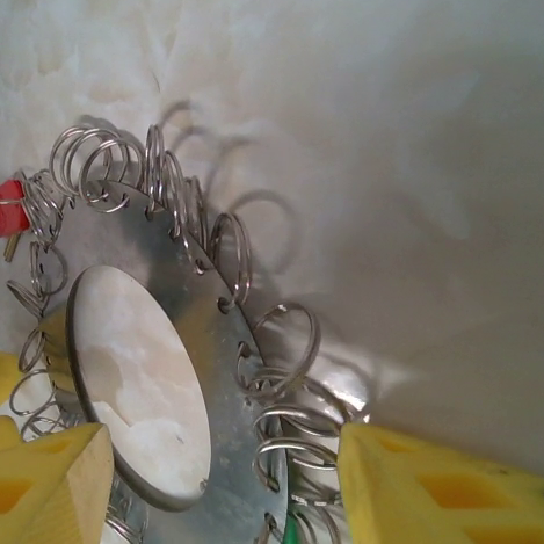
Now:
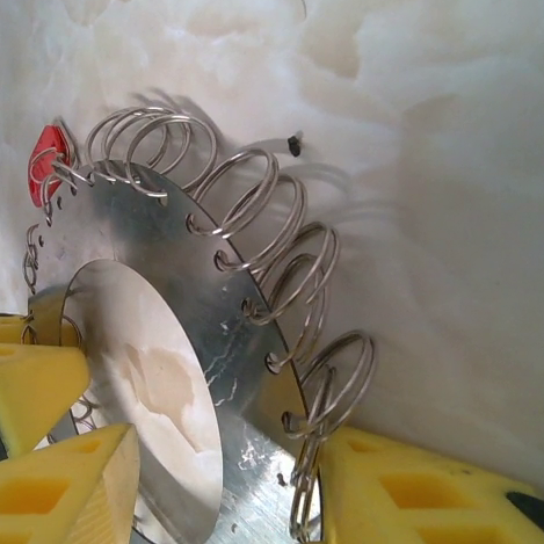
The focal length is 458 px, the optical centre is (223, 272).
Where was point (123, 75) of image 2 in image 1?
[48, 131]
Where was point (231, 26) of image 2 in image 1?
[117, 96]
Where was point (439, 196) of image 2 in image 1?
[246, 209]
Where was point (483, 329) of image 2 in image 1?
[281, 294]
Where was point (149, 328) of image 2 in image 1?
[85, 333]
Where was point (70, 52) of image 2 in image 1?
[6, 112]
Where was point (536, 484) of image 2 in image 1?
on the gripper
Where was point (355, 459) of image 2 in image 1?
on the gripper
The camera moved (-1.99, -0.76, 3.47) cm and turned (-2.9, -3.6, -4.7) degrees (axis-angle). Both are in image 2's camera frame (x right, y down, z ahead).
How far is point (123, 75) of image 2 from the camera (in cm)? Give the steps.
In image 1: (48, 131)
Lens distortion: small
Without the rotation = (48, 131) rotated by (2.9, 3.6, 4.7) degrees = (90, 96)
Parallax in x = 90 - 123 = -33 px
Pixels from centre = 90 - 223 = -133 px
Depth = (focal length * move right - pixels from centre * move ahead) / parallax = (458 * (-1.99) - (-133) * 3.47) / (-33) = (-911.42 - (-461.51)) / (-33) = -449.91 / (-33) = 13.6 cm
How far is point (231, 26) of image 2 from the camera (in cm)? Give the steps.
In image 1: (117, 96)
Lens distortion: small
Without the rotation = (117, 96) rotated by (2.9, 3.6, 4.7) degrees = (161, 64)
Parallax in x = 161 - 231 = -70 px
Pixels from centre = 161 - 223 = -62 px
Depth = (focal length * move right - pixels from centre * move ahead) / parallax = (458 * (-1.99) - (-62) * 3.47) / (-70) = (-911.42 - (-215.14)) / (-70) = -696.28 / (-70) = 9.9 cm
